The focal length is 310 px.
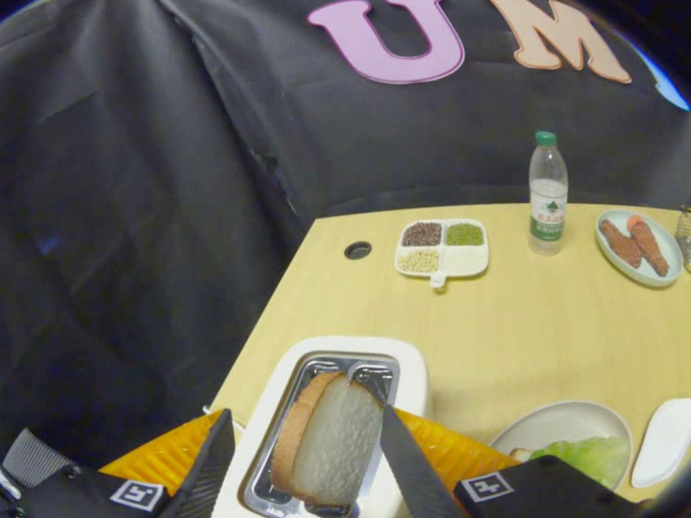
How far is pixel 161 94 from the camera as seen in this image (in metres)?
0.498

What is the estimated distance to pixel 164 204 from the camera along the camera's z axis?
57.4 centimetres

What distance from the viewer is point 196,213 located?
2.095 feet

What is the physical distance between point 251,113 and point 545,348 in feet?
2.636

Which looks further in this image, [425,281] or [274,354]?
[425,281]

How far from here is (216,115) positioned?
24.28 inches

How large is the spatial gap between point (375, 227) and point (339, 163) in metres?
0.237

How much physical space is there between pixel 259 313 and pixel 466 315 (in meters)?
0.581

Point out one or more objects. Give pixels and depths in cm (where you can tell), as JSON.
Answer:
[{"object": "toaster", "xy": [338, 361], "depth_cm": 21.6}, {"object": "plate", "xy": [551, 421], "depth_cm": 23.0}, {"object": "bread slice", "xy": [328, 449]}]

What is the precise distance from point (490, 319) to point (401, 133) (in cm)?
55.0

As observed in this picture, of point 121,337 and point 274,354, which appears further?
point 121,337

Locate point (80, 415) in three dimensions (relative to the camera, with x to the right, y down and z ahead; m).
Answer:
(-0.557, 0.361, 0.384)

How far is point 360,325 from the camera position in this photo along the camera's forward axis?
454mm

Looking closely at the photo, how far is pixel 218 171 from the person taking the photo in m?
0.656

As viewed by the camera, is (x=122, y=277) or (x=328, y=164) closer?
(x=122, y=277)

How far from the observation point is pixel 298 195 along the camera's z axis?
0.820m

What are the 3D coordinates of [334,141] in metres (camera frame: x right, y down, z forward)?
(-0.021, -0.348, 0.741)

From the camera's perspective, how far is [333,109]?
68.7cm
